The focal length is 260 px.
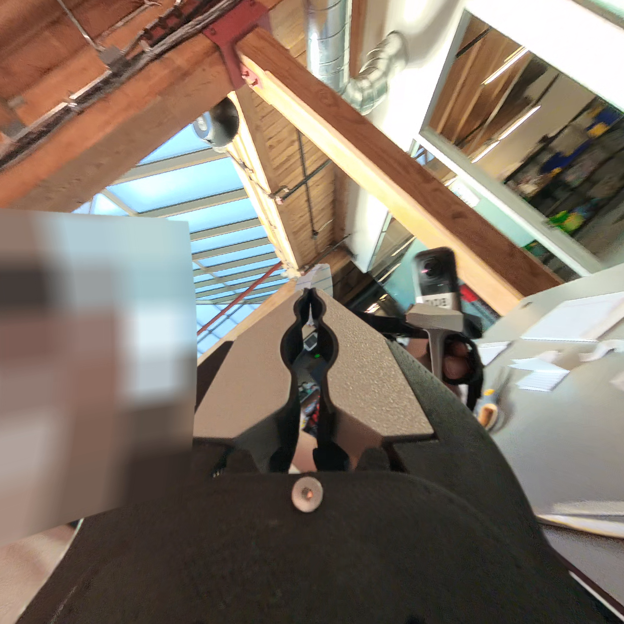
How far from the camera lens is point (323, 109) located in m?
1.26

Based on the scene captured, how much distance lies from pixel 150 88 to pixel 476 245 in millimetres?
1775

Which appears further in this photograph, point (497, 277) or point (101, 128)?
point (101, 128)

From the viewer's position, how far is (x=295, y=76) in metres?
1.32

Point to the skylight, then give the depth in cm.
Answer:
[189, 189], 394.6 cm

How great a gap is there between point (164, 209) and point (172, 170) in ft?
3.42

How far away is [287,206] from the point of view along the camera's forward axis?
3.90 metres

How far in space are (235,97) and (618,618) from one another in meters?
2.60

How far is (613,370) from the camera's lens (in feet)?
1.15

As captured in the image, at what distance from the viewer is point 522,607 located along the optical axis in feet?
0.12

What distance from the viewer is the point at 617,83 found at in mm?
1351

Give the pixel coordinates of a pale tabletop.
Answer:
(557,439)

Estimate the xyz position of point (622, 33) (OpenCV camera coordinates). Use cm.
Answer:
(147.1, -131.9, 124.0)

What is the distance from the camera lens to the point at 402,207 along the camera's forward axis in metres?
1.21

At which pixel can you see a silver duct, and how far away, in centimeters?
(331, 44), 146.2 centimeters

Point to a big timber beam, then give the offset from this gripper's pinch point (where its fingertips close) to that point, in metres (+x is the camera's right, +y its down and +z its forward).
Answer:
(388, 169), offset (0.344, -0.626, 1.018)

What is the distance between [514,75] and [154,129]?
6.58 meters

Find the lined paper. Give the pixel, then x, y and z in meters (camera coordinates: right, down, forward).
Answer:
[315, 275], at (0.002, -0.023, 0.167)

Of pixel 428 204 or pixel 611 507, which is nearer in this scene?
pixel 611 507

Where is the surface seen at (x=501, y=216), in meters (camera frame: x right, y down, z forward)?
(1.810, -0.908, 2.499)

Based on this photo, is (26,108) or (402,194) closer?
(402,194)

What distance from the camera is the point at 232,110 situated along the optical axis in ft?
5.46
